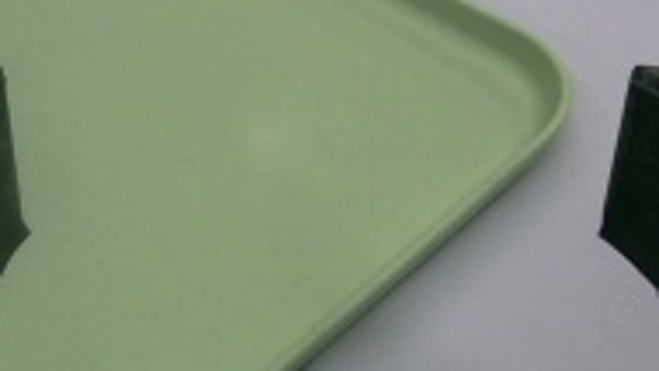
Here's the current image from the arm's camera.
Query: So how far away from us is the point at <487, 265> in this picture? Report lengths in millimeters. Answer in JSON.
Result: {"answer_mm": 206}
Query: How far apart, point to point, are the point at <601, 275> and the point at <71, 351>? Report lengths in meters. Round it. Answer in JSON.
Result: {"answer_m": 0.14}
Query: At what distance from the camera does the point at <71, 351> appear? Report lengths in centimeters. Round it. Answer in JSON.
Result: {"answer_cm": 20}
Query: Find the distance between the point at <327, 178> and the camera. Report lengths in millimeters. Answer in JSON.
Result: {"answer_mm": 226}
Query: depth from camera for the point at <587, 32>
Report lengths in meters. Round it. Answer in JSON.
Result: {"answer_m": 0.26}
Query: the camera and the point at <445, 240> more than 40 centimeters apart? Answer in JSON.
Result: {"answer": false}
